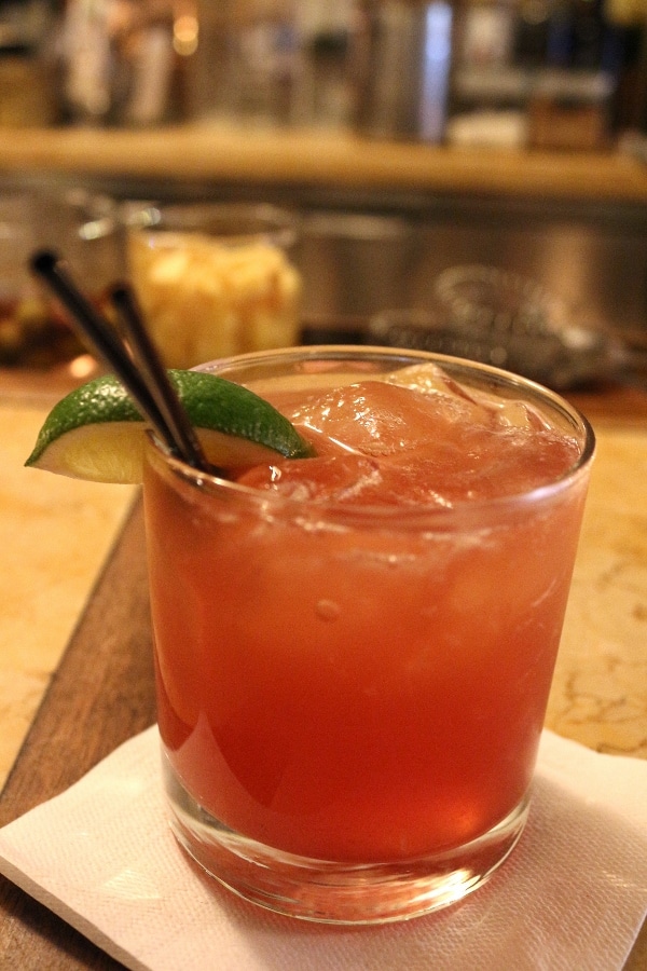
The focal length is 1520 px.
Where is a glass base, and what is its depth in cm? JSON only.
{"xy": [336, 879], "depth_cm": 30.3}
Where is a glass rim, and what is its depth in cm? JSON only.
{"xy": [375, 509], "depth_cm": 27.4}
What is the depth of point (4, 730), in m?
0.355
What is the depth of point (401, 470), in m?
0.305
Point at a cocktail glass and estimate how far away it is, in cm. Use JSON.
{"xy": [356, 662], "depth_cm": 28.6}
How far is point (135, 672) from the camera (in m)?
0.383
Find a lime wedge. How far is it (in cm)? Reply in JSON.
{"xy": [120, 426], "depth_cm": 30.6}
